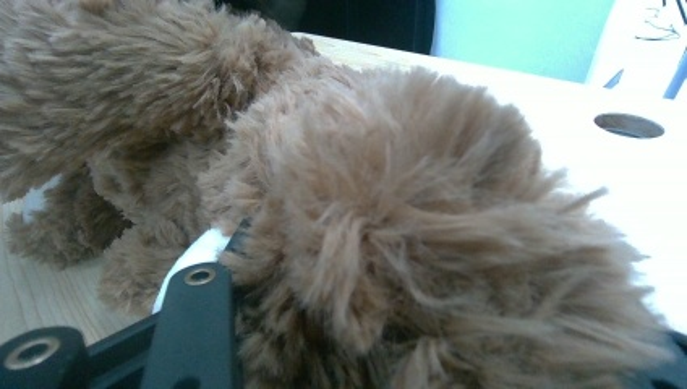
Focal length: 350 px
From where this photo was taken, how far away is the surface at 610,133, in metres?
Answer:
~0.298 metres
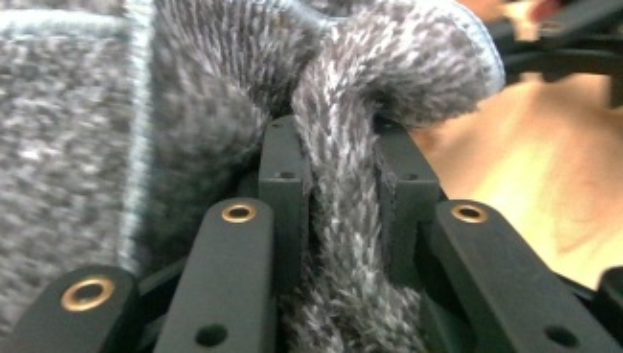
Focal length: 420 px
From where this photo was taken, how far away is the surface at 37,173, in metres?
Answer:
~0.090 metres
